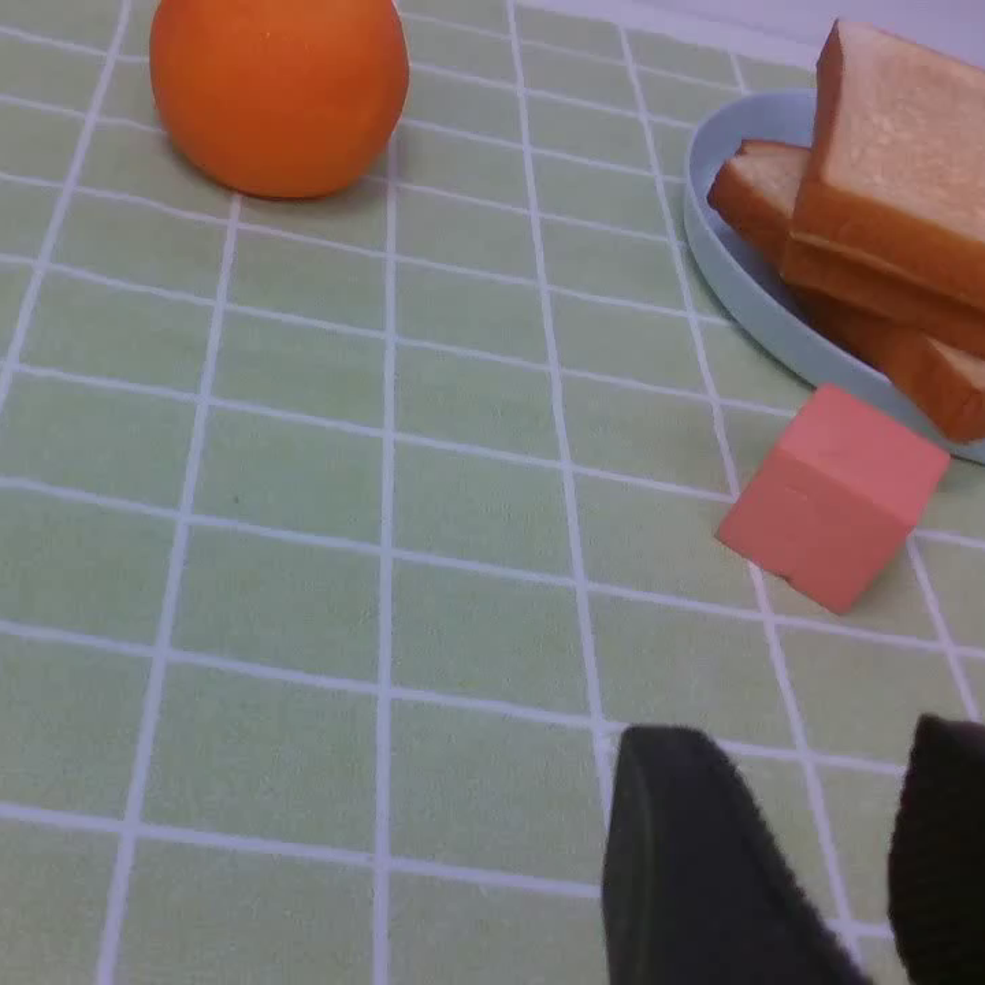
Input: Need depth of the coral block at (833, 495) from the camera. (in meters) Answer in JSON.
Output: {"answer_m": 0.289}
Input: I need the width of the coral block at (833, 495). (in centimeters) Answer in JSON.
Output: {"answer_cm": 3.6}
